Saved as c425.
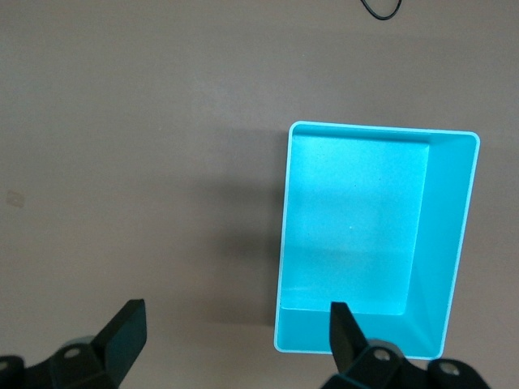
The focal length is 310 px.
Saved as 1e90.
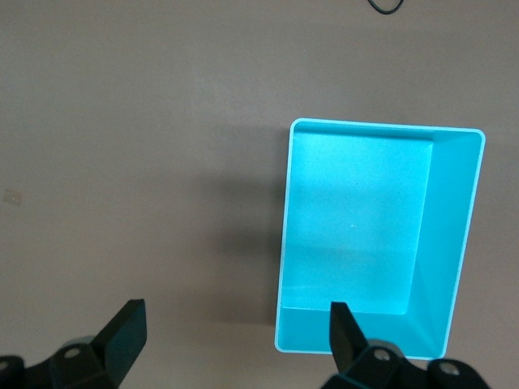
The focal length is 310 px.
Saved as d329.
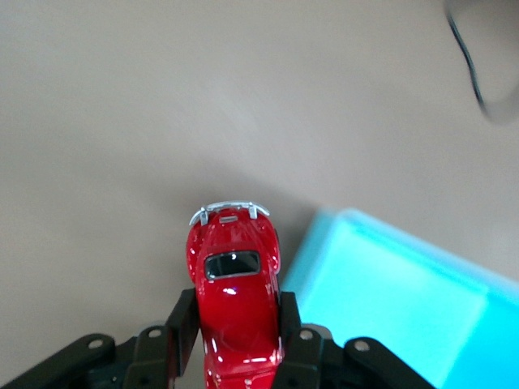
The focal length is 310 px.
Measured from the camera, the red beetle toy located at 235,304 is 5.4 inches away.
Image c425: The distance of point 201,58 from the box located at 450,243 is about 17.6 inches.
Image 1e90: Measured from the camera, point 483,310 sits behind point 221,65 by 2.8 inches.
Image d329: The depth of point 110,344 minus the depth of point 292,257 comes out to -9.2 inches.
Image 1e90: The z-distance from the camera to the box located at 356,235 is 20.1 inches.
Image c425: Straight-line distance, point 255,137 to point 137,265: 11.5 inches.
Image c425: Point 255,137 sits 19.3 inches from the camera.
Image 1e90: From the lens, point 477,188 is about 19.5 inches away.
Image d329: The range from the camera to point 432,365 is 14.3 inches.
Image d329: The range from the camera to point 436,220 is 13.6 inches.
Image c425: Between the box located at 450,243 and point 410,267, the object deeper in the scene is point 410,267.
